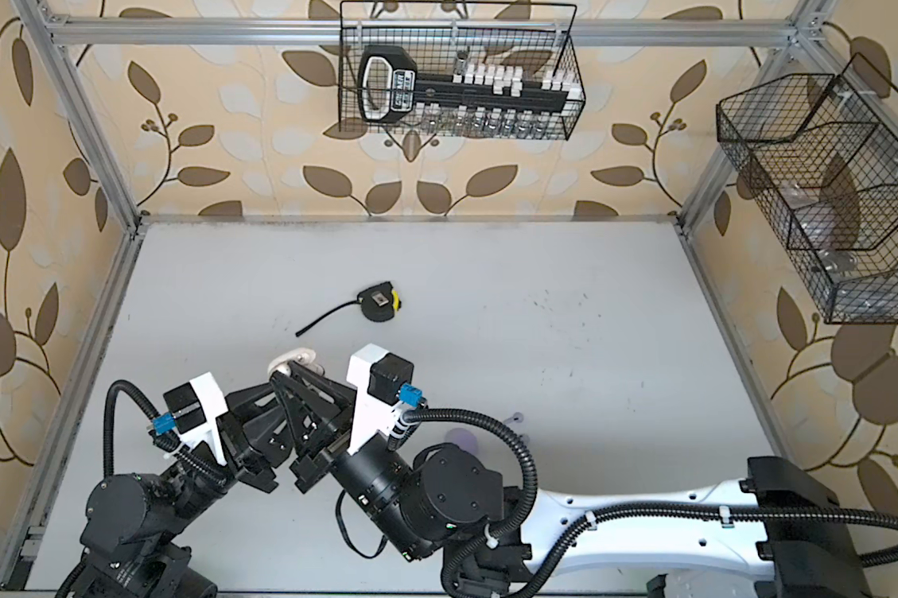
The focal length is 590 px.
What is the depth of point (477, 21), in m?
0.925
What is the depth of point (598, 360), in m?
1.024
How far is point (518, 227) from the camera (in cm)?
121.9
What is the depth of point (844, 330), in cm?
86.9
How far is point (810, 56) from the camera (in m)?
0.909
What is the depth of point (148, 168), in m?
1.166
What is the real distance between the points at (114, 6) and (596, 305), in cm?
97.1
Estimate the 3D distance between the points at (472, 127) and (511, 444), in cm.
60.3
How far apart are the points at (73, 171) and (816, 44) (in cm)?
124.7
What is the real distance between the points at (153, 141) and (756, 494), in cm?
106.4
